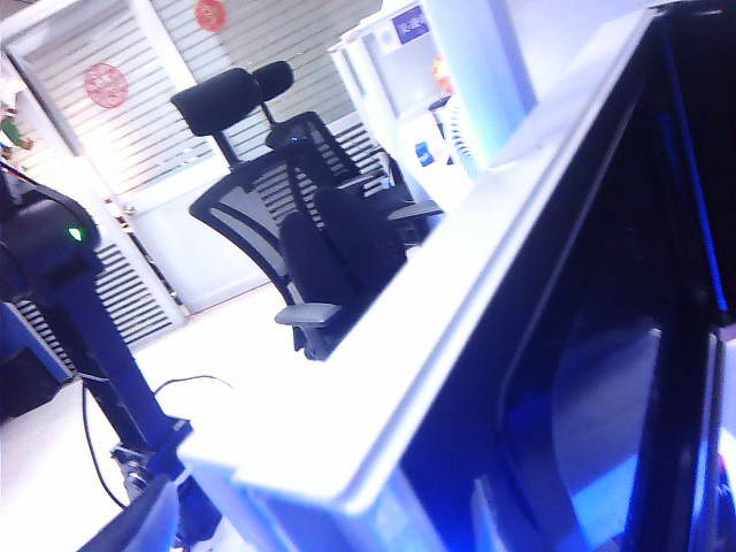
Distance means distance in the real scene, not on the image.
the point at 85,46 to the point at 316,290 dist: 2.31 metres.
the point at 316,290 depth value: 1.44 metres.
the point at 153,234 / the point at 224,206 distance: 2.05 metres.
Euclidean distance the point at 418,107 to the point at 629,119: 1.28 metres.
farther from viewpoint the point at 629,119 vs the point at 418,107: The point at 418,107.
